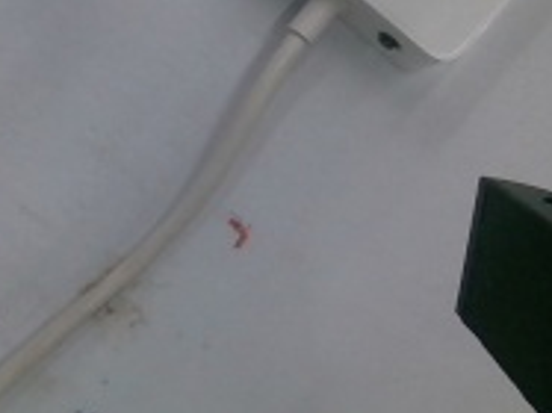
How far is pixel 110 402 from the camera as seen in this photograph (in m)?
0.239

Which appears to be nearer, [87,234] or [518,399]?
[87,234]

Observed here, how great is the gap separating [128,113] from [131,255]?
5.2cm

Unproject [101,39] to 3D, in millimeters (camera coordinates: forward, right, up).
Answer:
(224, -63, 60)

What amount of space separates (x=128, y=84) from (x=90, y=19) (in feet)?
0.088

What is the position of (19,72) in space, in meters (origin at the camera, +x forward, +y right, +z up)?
(0.220, -0.093, 0.049)

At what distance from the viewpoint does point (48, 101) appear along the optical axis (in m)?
0.223

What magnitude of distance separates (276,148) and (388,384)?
10.1cm

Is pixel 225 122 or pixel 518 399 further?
pixel 518 399

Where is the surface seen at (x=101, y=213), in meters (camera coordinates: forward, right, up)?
(0.230, -0.065, -0.003)

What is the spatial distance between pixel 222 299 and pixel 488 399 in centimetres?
11.0

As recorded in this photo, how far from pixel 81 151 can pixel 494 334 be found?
163 millimetres

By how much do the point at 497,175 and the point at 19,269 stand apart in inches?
7.11

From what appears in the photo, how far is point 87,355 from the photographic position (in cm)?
23.6

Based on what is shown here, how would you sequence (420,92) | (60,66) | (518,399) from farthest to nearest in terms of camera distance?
(518,399) → (420,92) → (60,66)

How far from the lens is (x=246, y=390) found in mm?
247

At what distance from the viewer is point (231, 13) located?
0.754 feet

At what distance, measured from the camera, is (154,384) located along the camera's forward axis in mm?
241

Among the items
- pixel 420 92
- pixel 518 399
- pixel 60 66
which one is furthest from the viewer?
pixel 518 399

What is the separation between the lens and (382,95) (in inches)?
9.51

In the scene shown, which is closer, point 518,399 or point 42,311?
point 42,311

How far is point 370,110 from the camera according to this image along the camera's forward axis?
0.241 m

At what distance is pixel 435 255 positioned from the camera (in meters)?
0.252
